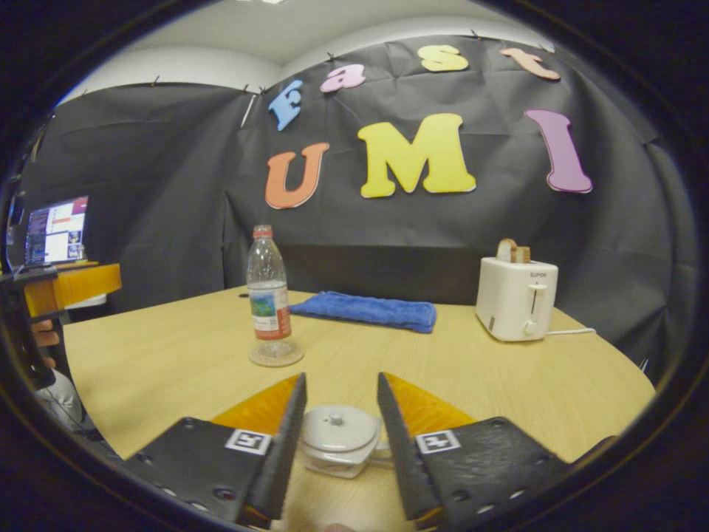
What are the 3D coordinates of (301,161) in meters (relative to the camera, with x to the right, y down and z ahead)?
(-0.213, -0.493, 0.873)

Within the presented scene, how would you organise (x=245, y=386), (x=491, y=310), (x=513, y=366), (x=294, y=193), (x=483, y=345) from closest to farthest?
(x=245, y=386), (x=513, y=366), (x=483, y=345), (x=491, y=310), (x=294, y=193)

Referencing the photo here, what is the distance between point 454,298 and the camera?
63.5 centimetres

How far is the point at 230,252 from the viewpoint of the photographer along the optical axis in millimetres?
1050

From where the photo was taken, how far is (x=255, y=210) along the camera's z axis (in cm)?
97.1

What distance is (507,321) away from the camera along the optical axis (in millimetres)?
362

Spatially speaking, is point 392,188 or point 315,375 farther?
point 392,188

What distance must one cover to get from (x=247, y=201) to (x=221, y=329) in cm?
76.7

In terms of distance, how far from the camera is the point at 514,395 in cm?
20.1

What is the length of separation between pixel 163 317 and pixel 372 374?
0.579 meters

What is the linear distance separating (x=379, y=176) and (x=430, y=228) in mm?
260

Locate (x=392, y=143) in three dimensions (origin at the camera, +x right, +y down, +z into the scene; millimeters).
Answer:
(131, -464, 687)

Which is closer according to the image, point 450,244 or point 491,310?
point 491,310

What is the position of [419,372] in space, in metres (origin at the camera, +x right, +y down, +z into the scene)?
(0.095, 0.173, 0.299)

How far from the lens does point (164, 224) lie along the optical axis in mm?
835

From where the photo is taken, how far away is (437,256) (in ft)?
2.114

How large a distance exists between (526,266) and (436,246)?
0.315 m

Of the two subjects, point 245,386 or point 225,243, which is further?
point 225,243

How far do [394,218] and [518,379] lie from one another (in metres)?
0.588

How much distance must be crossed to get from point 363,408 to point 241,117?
163.0 centimetres

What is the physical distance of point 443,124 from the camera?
586 mm

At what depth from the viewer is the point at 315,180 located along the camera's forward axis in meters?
0.838

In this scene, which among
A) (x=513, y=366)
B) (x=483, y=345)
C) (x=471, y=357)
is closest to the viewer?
(x=513, y=366)
